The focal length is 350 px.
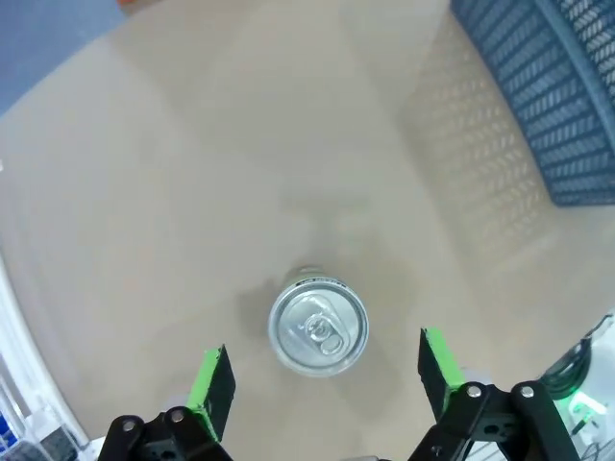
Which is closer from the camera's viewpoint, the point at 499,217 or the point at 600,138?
the point at 600,138

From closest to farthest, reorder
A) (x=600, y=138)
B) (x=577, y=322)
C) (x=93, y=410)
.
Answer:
1. (x=600, y=138)
2. (x=93, y=410)
3. (x=577, y=322)

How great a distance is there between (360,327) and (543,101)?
291 mm

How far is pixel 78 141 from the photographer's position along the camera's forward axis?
0.301 meters

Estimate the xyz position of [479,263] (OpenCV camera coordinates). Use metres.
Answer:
(0.169, 0.016, 0.330)

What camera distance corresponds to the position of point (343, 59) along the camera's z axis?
316 mm

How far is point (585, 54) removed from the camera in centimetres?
21.5

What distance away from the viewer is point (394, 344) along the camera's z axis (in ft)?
1.068

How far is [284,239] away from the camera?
0.317 m

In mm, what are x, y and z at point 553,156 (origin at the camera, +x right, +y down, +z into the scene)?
(257, -99, 303)

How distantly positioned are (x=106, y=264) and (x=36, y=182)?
0.137 m

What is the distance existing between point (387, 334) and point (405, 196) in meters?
0.135

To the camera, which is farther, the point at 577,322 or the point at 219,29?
the point at 577,322

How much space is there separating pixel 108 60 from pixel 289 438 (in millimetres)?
454

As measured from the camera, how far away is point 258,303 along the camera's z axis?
31.7 centimetres

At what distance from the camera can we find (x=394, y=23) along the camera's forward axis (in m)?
0.318

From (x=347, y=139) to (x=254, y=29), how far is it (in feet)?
0.516

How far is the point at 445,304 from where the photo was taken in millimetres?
328

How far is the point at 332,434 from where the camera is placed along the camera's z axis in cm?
32.3

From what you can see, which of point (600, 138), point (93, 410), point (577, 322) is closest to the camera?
point (600, 138)

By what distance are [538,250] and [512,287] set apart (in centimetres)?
5.5

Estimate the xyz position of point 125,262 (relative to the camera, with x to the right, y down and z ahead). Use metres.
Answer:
(-0.186, 0.014, 0.308)

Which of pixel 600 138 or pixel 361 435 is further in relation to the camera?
pixel 361 435
